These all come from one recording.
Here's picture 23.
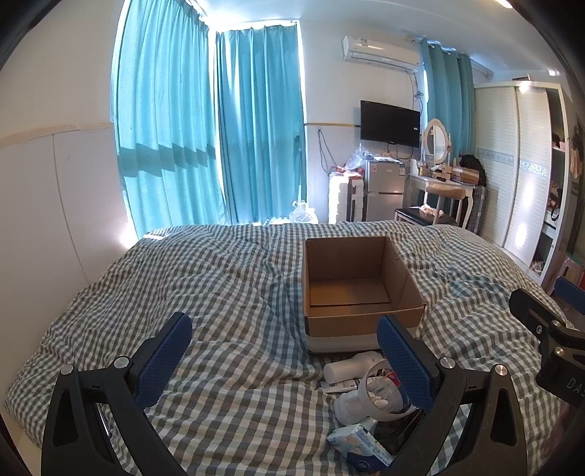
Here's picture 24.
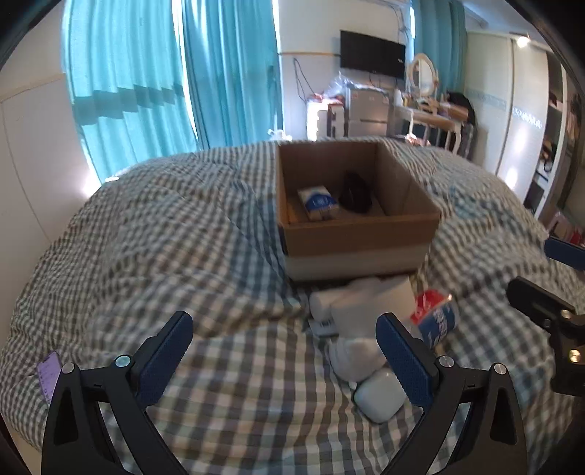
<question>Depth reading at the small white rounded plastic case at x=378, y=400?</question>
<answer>0.5 ft</answer>
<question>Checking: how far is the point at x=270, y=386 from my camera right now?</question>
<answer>0.5 ft</answer>
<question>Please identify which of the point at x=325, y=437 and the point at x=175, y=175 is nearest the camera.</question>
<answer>The point at x=325, y=437</answer>
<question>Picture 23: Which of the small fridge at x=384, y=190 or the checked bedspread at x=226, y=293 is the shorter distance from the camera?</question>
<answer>The checked bedspread</answer>
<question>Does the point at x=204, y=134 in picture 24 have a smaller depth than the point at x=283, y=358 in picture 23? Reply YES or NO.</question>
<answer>NO</answer>
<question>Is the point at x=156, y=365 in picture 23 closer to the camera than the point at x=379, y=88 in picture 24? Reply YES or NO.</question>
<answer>YES</answer>
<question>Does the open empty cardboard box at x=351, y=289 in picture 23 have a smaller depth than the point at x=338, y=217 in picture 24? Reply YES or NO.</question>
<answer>NO</answer>
